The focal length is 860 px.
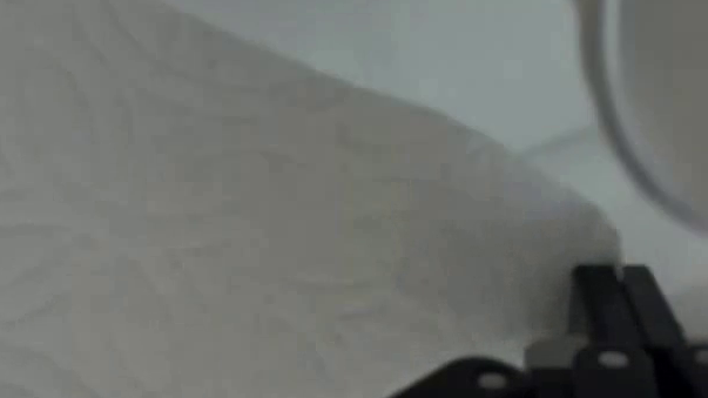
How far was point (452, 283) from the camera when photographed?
18.3 cm

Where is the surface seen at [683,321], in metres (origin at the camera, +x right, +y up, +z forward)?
(0.125, -0.046, 0.314)

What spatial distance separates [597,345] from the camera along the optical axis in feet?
0.41

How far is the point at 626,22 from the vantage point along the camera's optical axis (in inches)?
3.22

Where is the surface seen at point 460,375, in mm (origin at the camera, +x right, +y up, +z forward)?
(15, -24, 117)

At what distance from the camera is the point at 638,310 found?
140 millimetres

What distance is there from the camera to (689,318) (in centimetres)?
31.5

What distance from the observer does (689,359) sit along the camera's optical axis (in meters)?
0.12

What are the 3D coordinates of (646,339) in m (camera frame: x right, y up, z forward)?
(0.046, -0.022, 0.132)

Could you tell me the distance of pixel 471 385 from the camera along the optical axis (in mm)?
115

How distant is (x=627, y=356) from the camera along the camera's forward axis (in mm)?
123

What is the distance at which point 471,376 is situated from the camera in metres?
0.12
